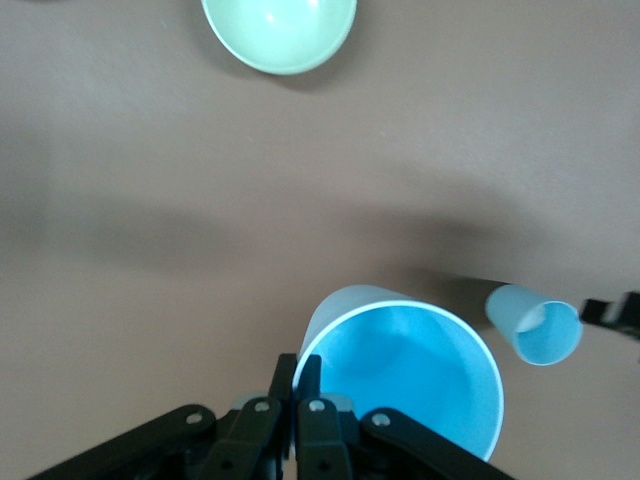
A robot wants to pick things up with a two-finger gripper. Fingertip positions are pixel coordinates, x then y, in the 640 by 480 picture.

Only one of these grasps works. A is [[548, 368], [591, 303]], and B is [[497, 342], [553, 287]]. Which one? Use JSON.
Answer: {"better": "B", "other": "slips"}

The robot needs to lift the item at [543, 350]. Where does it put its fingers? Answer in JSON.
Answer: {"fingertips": [[509, 354], [561, 292]]}

